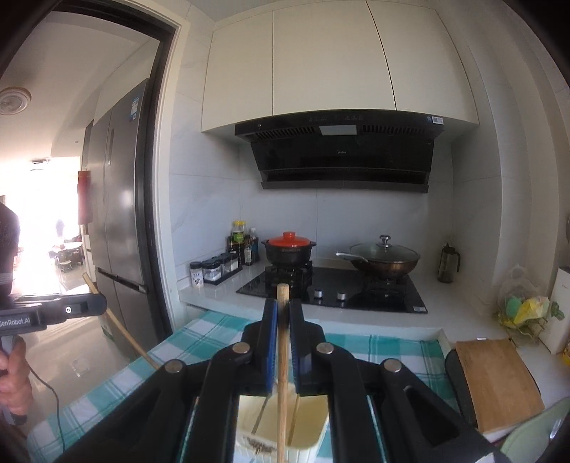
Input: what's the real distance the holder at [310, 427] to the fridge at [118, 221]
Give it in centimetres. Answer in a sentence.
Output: Measured in 3D, the distance from the holder at [310, 427] to the fridge at [118, 221] is 118.9 cm.
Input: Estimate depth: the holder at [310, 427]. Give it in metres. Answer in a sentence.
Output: The holder at [310, 427] has a depth from the camera of 0.275 m.
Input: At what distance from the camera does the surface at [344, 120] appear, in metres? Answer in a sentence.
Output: The surface at [344, 120] is at a depth of 0.717 m.
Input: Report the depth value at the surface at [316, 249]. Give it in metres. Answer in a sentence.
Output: The surface at [316, 249] is at a depth of 1.239 m.
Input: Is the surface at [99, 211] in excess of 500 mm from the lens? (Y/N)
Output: Y.
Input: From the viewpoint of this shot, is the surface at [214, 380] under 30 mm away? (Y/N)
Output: N.
